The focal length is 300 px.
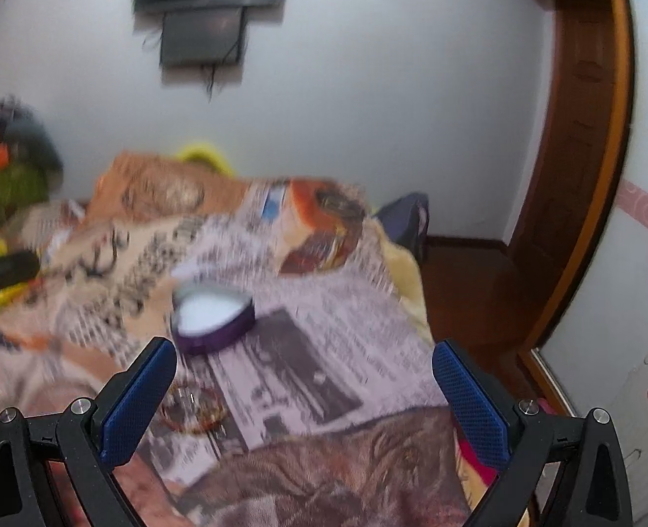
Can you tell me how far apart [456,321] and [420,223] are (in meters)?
0.522

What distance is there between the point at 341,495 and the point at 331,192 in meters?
0.768

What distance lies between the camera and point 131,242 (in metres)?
0.423

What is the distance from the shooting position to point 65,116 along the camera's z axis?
1070 millimetres

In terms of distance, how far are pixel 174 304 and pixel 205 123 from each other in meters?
1.305

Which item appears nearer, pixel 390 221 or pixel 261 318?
pixel 261 318

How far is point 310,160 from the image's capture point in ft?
4.974

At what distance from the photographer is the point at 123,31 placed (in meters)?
0.933

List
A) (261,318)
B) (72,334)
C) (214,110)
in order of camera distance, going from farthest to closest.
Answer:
(214,110) > (261,318) > (72,334)

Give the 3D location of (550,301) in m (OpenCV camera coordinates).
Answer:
(0.887, 0.153, 0.937)

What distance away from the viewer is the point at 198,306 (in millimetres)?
335

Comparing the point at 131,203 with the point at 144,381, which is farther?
the point at 131,203

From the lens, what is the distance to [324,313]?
1.246ft

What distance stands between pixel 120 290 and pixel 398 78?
5.106 ft

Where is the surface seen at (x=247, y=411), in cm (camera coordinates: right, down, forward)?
(-6.6, 13.2, 24.1)

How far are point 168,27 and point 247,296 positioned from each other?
1.423m

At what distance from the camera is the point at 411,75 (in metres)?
1.331

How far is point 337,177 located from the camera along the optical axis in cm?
159.0

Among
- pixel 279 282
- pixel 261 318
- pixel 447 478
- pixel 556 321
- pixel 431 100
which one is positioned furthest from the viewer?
pixel 431 100

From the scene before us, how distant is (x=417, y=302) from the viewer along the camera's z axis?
23.08 inches

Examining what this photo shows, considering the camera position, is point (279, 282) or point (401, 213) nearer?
point (279, 282)

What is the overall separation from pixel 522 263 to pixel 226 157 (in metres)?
1.983

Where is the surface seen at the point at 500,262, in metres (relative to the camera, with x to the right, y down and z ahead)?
(1.268, -0.004, 1.912)
